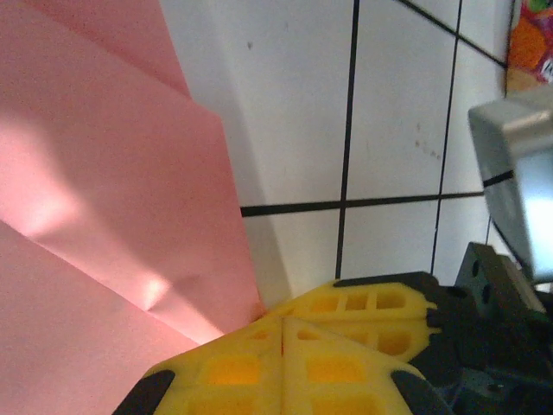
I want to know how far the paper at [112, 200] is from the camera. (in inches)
Approximately 3.7 inches.
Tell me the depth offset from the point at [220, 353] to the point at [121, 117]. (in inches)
Looks like 0.8 inches.
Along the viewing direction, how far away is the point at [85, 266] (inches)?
3.6 inches or so.
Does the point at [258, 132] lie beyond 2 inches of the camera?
Yes
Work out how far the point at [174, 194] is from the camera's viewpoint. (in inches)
Depth: 4.1 inches.
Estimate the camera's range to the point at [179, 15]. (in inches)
The point at [179, 15] sits about 3.9 inches away.
